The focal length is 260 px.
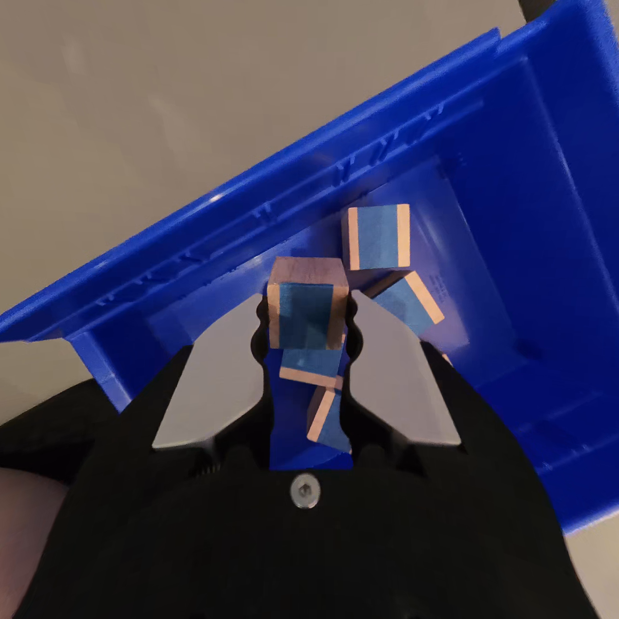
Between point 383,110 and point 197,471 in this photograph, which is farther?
point 383,110

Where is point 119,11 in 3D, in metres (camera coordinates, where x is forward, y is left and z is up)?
(0.182, 0.133, 0.208)

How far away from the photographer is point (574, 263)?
0.143 metres

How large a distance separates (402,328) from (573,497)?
13.5cm

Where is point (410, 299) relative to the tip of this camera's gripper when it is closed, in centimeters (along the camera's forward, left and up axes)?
(2.5, -6.8, 0.0)

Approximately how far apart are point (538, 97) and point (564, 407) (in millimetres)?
181

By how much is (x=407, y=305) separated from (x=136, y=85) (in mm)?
249

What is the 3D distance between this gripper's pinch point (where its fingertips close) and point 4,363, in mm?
271

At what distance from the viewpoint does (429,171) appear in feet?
0.640

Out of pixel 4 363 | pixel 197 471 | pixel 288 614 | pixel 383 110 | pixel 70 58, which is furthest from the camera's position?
pixel 4 363

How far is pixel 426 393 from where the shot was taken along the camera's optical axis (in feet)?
0.245

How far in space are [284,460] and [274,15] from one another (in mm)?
343

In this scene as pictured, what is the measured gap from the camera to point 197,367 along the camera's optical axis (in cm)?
8.4

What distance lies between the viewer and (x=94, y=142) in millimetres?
194

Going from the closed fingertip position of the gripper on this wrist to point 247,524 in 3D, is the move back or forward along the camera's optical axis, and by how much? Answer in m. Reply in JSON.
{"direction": "back", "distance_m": 0.100}

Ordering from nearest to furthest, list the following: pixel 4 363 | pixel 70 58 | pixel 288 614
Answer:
pixel 288 614
pixel 70 58
pixel 4 363

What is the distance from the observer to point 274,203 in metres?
0.130

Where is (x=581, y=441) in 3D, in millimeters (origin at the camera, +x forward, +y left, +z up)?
(150, -157, -76)

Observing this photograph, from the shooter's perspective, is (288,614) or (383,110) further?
(383,110)

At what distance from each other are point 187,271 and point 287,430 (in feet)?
0.511

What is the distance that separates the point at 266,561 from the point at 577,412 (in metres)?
0.216

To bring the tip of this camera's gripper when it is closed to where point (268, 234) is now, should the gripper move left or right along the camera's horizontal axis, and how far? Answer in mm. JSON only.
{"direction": "left", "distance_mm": 26}

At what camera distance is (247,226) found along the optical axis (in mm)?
142

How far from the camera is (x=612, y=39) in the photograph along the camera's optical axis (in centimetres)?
9.5

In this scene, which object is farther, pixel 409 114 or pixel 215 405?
pixel 409 114

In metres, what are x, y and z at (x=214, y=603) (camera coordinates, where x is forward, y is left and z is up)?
(0.038, 0.014, -0.043)

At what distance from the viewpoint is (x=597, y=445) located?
0.145 m
